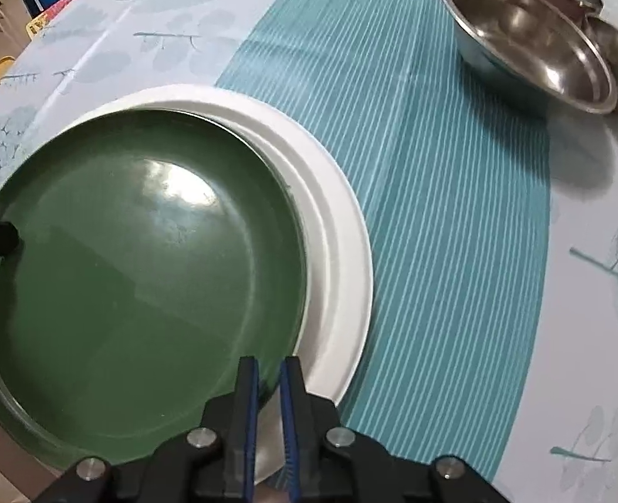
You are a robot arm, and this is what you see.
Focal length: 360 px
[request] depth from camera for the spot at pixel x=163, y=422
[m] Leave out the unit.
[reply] 0.127
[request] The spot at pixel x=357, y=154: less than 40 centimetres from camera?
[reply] yes
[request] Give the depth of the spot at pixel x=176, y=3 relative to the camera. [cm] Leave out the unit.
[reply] 24.9
